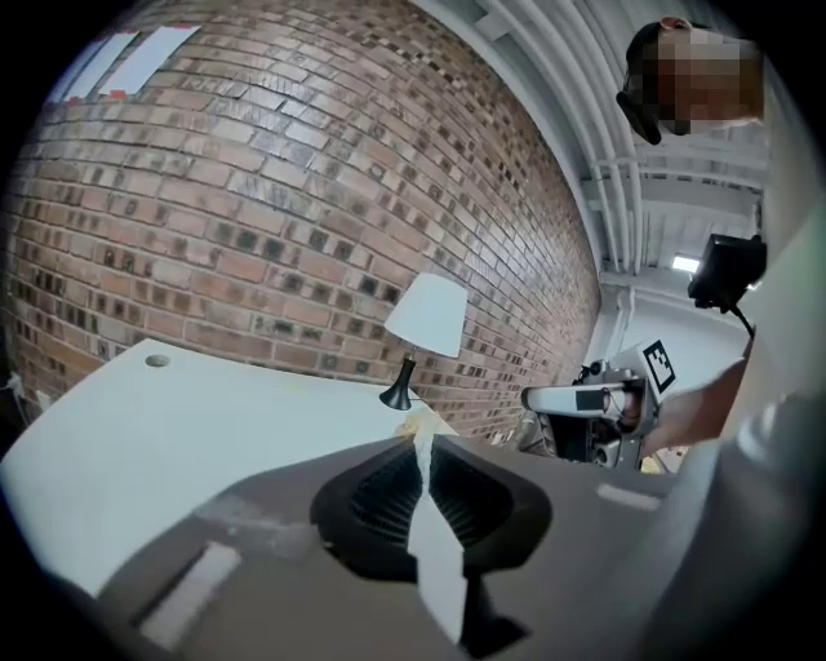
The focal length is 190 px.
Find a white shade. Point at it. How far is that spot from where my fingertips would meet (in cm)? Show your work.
Where the fingertips would meet: pixel (432, 426), depth ≈ 11.0 cm
White shade: pixel (429, 318), depth ≈ 44.4 cm
Ahead = object depth - fingertip depth = 44.4 - 11.0 = 33.4 cm
Right of the fingertips ≈ 1.6 cm
Down from the fingertips ≈ -9.5 cm
Straight-line distance = √(ahead² + right² + down²) = √(33.4² + 1.6² + (-9.5)²) = 34.8 cm
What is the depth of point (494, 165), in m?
0.644
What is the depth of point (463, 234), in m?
0.659
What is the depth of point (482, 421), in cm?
110.4
